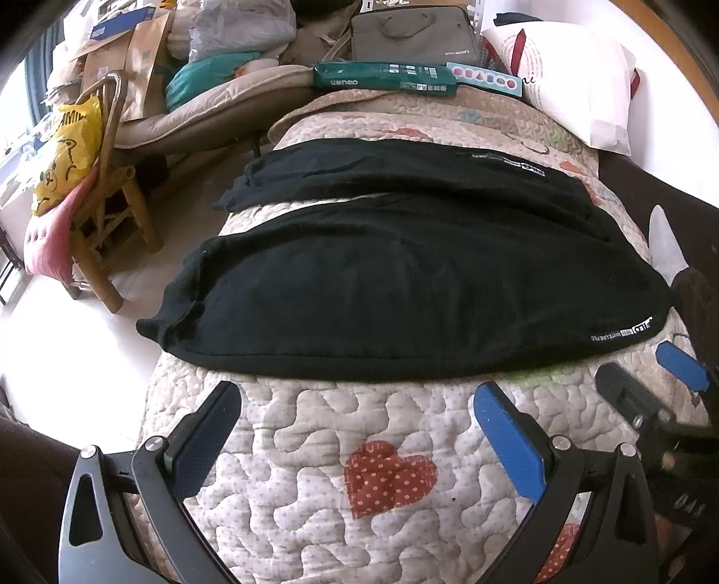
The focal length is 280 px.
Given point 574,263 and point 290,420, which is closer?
point 290,420

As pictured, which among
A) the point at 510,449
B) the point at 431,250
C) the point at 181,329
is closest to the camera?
the point at 510,449

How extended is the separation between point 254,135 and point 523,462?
0.795m

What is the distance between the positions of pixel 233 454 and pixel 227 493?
0.90 inches

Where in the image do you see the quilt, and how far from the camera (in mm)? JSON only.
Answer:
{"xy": [314, 449], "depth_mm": 123}

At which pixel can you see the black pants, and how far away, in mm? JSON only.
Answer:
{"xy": [404, 292], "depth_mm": 182}

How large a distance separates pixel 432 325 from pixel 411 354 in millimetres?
25

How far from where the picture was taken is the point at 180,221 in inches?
32.06

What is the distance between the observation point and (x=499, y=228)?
0.767 ft

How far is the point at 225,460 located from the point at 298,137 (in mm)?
449

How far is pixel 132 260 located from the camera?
690 millimetres

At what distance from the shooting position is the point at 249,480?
0.111 metres

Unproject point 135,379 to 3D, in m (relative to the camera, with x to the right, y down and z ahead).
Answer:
(-0.513, 0.177, 0.465)

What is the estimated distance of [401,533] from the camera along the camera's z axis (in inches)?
3.82

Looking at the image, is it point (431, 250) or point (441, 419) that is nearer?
point (441, 419)

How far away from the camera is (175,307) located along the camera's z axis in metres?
0.181

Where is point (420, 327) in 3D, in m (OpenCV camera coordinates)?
(0.038, 0.015, 0.166)

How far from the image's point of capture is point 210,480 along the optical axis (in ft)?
0.360

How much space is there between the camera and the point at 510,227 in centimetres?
23.6
